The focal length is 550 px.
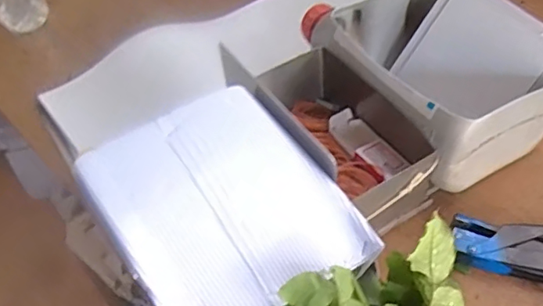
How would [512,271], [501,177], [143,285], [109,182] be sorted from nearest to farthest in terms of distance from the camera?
[143,285] → [109,182] → [512,271] → [501,177]

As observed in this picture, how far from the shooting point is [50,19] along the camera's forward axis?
92.3cm

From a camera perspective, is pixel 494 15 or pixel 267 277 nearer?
pixel 267 277

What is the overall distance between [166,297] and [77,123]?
482 mm

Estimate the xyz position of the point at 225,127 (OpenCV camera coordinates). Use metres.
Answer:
(-0.038, -0.020, 0.496)

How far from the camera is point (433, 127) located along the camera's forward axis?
53.5 centimetres

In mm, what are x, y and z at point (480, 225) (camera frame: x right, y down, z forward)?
(223, 76, 555)

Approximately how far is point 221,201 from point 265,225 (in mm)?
40

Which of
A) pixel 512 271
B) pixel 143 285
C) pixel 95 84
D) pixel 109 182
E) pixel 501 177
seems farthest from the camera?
pixel 95 84

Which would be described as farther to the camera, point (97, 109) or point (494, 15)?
point (97, 109)

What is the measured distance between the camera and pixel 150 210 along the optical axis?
1.451 ft

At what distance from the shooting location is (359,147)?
614 mm

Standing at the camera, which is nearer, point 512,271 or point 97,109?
point 512,271

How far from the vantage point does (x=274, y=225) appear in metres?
0.44

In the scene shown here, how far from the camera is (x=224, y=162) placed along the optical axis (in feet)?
1.56

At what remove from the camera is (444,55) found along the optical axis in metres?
0.67

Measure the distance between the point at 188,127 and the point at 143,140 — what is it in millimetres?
40

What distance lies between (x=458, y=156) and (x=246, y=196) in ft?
0.74

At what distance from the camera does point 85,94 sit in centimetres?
82.0

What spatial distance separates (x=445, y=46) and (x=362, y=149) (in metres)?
0.18

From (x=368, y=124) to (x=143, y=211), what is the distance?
30.4 centimetres

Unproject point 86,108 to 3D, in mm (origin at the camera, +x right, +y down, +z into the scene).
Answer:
(-254, -59, 829)

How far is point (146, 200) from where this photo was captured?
1.472 feet
